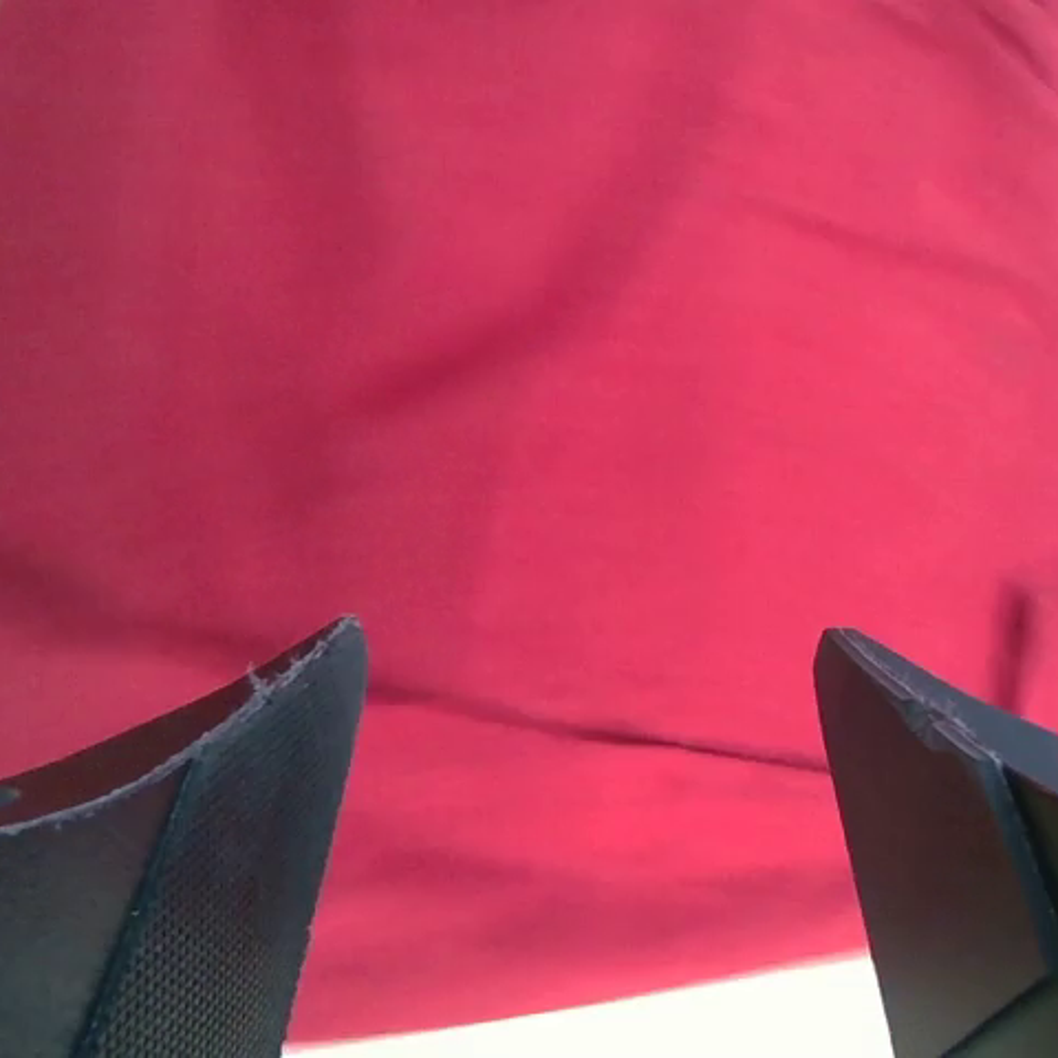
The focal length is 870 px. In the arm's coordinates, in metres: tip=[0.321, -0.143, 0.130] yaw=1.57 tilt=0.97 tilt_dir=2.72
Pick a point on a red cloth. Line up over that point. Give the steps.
Red cloth: at (607, 347)
Going straight down, the gripper lands at: (393, 588)
Gap right in the image ≈ 0.069 m
Gap up in the image ≈ 0.075 m
Image right, in the arm's axes = (cos(yaw), sin(yaw)) = (cos(1.57), sin(1.57)) = (0.001, 1.000)
Image up, in the arm's axes = (-sin(yaw), cos(yaw)) = (-1.000, 0.001)
Move = gap right × image right + gap up × image up = 0.069 × (0.001, 1.000) + 0.075 × (-1.000, 0.001) = (-0.075, 0.069) m
New position = tip + move = (0.321, -0.143) + (-0.075, 0.069) = (0.246, -0.074) m
Distance to move = √((-0.075)² + 0.069²) = 0.102 m
Lined up before the move (within 0.02 m)? 0.102 ≥ 0.02, so no
